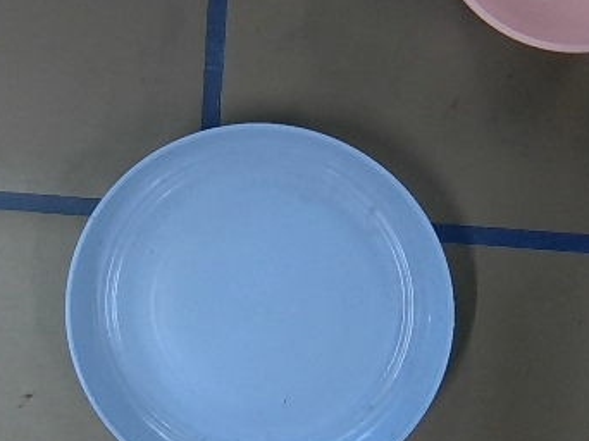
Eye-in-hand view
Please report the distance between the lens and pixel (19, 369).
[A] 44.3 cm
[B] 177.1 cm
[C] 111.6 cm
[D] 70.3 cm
[A] 44.3 cm
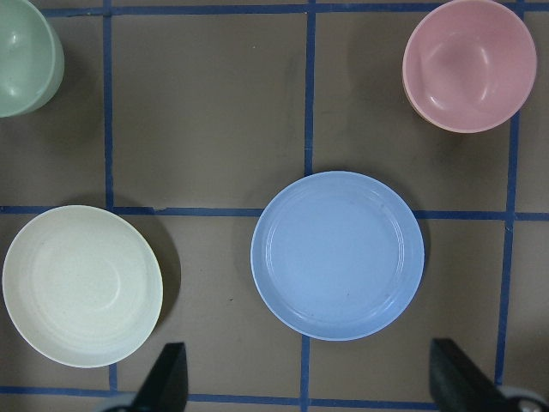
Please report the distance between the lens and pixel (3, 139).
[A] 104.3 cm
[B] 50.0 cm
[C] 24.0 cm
[B] 50.0 cm
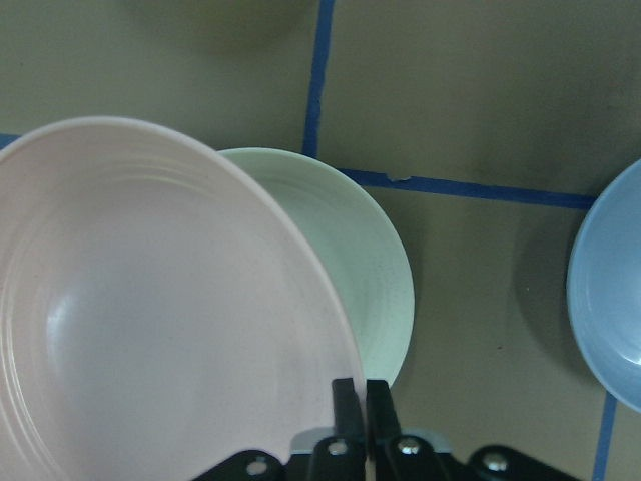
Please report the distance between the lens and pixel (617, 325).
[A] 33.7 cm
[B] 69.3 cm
[A] 33.7 cm
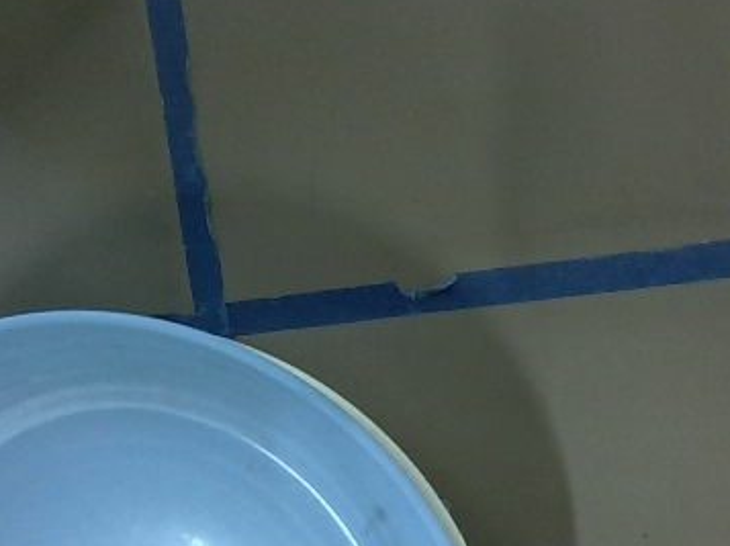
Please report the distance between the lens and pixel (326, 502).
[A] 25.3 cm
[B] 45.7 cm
[A] 25.3 cm
